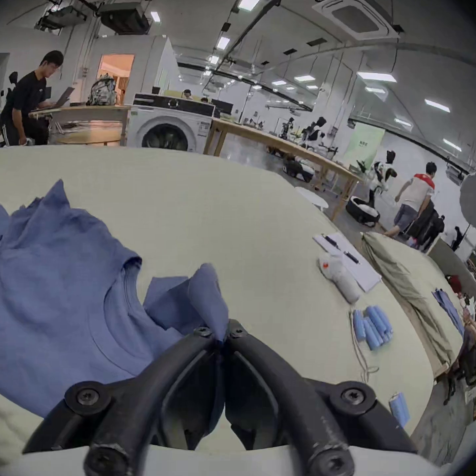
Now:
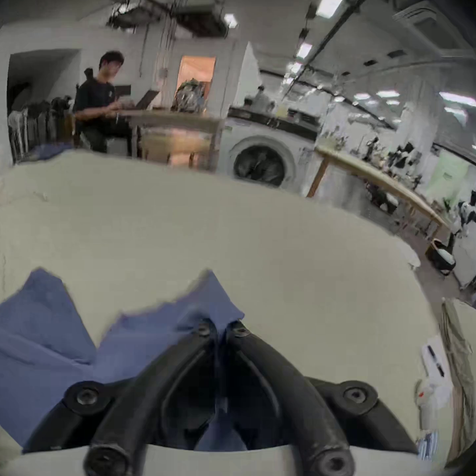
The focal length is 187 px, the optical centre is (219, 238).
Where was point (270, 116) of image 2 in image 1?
[171, 97]
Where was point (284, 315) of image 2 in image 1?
[156, 205]
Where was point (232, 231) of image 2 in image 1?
[124, 171]
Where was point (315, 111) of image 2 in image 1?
[234, 100]
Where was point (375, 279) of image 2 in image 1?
[254, 194]
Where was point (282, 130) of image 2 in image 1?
[183, 108]
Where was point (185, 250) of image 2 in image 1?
[87, 183]
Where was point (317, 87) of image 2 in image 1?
[237, 78]
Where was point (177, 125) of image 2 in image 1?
[93, 117]
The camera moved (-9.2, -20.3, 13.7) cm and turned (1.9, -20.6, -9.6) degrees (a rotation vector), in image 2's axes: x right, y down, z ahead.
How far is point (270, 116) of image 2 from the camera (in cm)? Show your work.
Match in image 1: (171, 97)
Lens distortion: too large to triangulate
Depth ≈ 93.8 cm
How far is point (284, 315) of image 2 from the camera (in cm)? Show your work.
Match in image 1: (156, 205)
Lens distortion: too large to triangulate
Depth ≈ 29.5 cm
